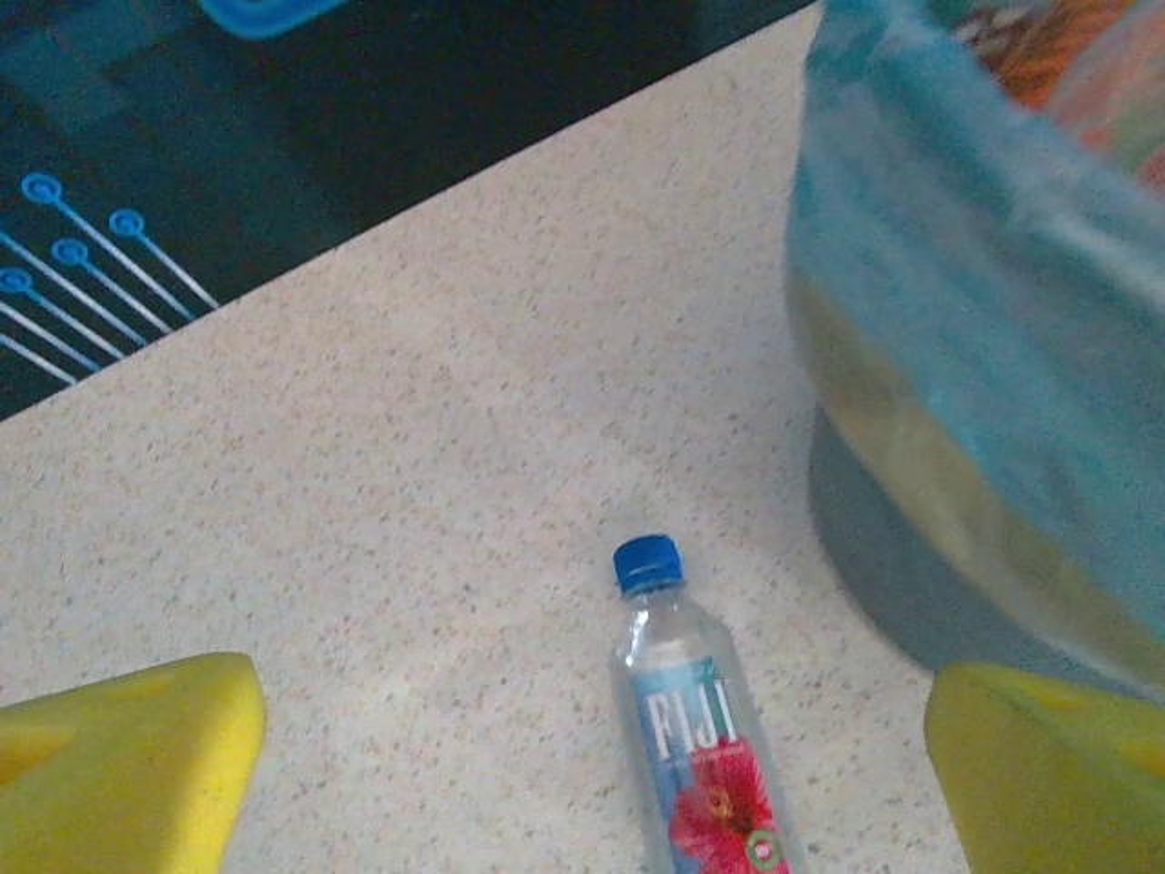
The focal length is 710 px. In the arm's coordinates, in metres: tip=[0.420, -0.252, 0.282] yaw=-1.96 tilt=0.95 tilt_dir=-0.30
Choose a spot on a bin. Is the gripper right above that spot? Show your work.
Bin: at (965, 403)
Spot straight below the gripper: (663, 764)
Gap right in the picture ≈ 0.059 m
Gap up in the picture ≈ 0.045 m
Picture right, in the arm's axes = (cos(yaw), sin(yaw)) = (cos(-1.96), sin(-1.96)) = (-0.379, -0.925)
Picture up, in the arm's axes = (-sin(yaw), cos(yaw)) = (0.925, -0.379)
Move = gap right · picture right + gap up · picture up = 0.059 · (-0.379, -0.925) + 0.045 · (0.925, -0.379) = (0.019, -0.072) m
New position = tip + move = (0.420, -0.252) + (0.019, -0.072) = (0.439, -0.324) m
Distance to move = √(0.019² + (-0.072)²) = 0.074 m
Lined up (within 0.02 m)? 0.074 ≥ 0.02, so no
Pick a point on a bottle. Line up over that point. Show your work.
Bottle: at (701, 729)
Spot straight below the gripper: (663, 764)
Gap right in the picture ≈ 0.015 m
Gap up in the picture ≈ 0.013 m
Picture right, in the arm's axes = (cos(yaw), sin(yaw)) = (cos(-1.96), sin(-1.96)) = (-0.379, -0.925)
Picture up, in the arm's axes = (-sin(yaw), cos(yaw)) = (0.925, -0.379)
Move = gap right · picture right + gap up · picture up = 0.015 · (-0.379, -0.925) + 0.013 · (0.925, -0.379) = (0.006, -0.019) m
New position = tip + move = (0.420, -0.252) + (0.006, -0.019) = (0.426, -0.271) m
Distance to move = √(0.006² + (-0.019)²) = 0.01992 m
Lined up before the move (within 0.02 m)? 0.01992 < 0.02, so yes
